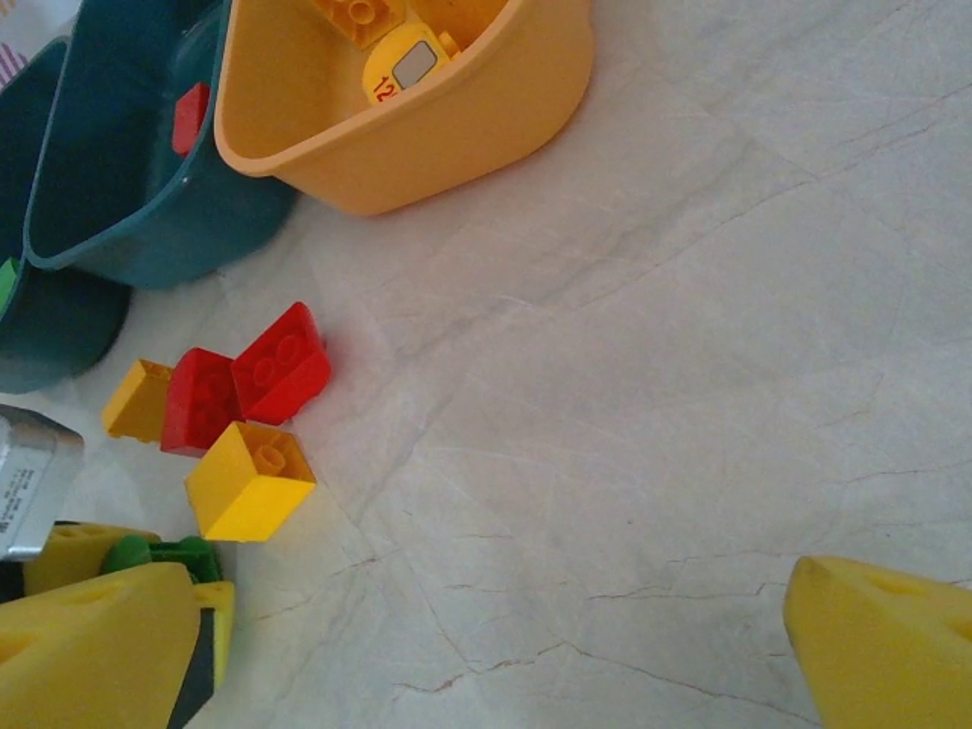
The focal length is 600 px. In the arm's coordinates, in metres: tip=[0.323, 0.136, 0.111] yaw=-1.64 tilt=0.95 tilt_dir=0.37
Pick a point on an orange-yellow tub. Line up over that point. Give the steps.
Orange-yellow tub: at (457, 137)
Spot straight below the gripper: (663, 591)
Gap right in the picture ≈ -0.045 m
Gap up in the picture ≈ 0.156 m
Picture right, in the arm's axes = (cos(yaw), sin(yaw)) = (cos(-1.64), sin(-1.64)) = (-0.069, -0.998)
Picture up, in the arm's axes = (-sin(yaw), cos(yaw)) = (0.998, -0.069)
Move = gap right * picture right + gap up * picture up = -0.045 * (-0.069, -0.998) + 0.156 * (0.998, -0.069) = (0.159, 0.034) m
New position = tip + move = (0.323, 0.136) + (0.159, 0.034) = (0.482, 0.170) m
Distance to move = sqrt(0.159^2 + 0.034^2) = 0.163 m
Lined up before moving (within 0.02 m)? 0.163 >= 0.02, so no
